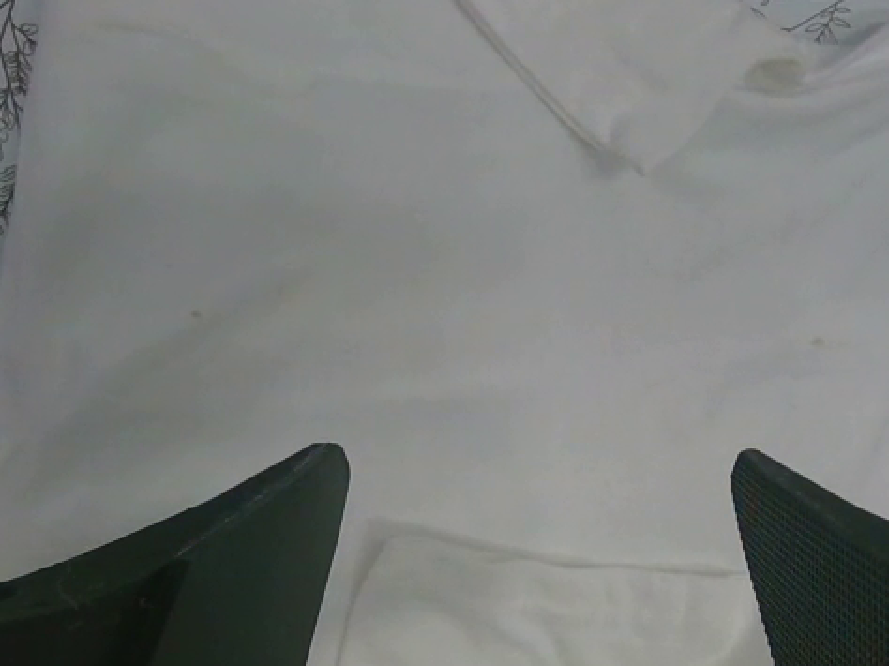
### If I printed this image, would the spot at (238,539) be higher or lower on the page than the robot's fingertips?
lower

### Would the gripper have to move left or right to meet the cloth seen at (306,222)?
left

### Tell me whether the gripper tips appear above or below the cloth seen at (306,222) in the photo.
below

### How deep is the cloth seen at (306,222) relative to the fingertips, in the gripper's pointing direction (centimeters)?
8.1

